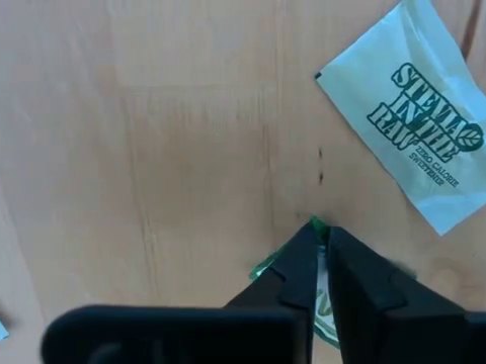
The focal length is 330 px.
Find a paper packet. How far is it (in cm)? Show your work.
Pixel: (399, 86)
Edge pixels: (373, 151), (475, 84)
Apparent span = √((475 − 373)² + (151 − 84)²) = 122 px
Actual span ≈ 3.3 cm
Distance from the camera = focal length × actual span ÷ apparent span = 330 × 3.3 ÷ 122 = 8.9 cm
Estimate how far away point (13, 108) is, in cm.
9.8
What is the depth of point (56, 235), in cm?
11.2
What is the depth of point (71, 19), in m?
0.089
